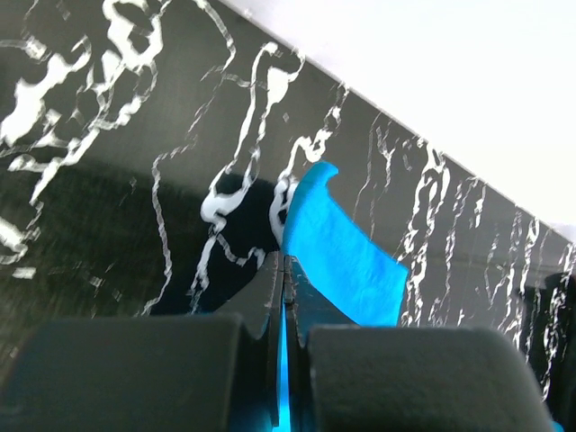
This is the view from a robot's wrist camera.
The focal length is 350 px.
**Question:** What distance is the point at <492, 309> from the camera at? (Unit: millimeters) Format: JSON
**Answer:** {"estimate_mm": 361}

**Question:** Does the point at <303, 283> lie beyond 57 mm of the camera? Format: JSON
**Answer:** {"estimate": true}

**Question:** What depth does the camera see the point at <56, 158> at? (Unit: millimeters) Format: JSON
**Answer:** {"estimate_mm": 139}

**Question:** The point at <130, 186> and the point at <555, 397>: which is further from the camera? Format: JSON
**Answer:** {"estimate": "point at <555, 397>"}

